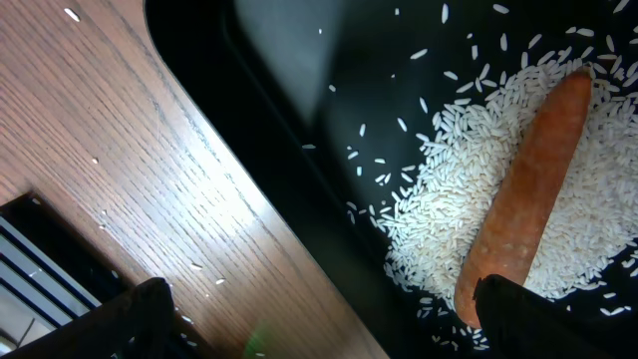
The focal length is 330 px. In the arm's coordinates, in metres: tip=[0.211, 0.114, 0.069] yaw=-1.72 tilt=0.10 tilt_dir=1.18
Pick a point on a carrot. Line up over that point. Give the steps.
Carrot: at (508, 238)
Spot straight below the gripper: (335, 180)
Gap right in the picture ≈ 0.081 m
Gap up in the picture ≈ -0.014 m
Picture right, in the arm's axes = (cos(yaw), sin(yaw)) = (cos(-1.72), sin(-1.72)) = (-0.149, -0.989)
Picture up, in the arm's axes = (-sin(yaw), cos(yaw)) = (0.989, -0.149)
Move = gap right × picture right + gap up × picture up = 0.081 × (-0.149, -0.989) + (-0.014) × (0.989, -0.149) = (-0.026, -0.078) m
New position = tip + move = (0.211, 0.114) + (-0.026, -0.078) = (0.185, 0.036) m
Distance to move = √((-0.026)² + (-0.078)²) = 0.082 m
Already lined up (within 0.02 m)? 0.082 ≥ 0.02, so no
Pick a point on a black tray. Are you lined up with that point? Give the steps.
Black tray: at (231, 46)
Spot straight below the gripper: (335, 180)
Gap right in the picture ≈ -0.048 m
Gap up in the picture ≈ 0.064 m
Picture right, in the arm's axes = (cos(yaw), sin(yaw)) = (cos(-1.72), sin(-1.72)) = (-0.149, -0.989)
Picture up, in the arm's axes = (-sin(yaw), cos(yaw)) = (0.989, -0.149)
Move = gap right × picture right + gap up × picture up = -0.048 × (-0.149, -0.989) + 0.064 × (0.989, -0.149) = (0.070, 0.038) m
New position = tip + move = (0.211, 0.114) + (0.070, 0.038) = (0.281, 0.152) m
Distance to move = √(0.070² + 0.038²) = 0.080 m
Lined up (within 0.02 m)? 0.080 ≥ 0.02, so no
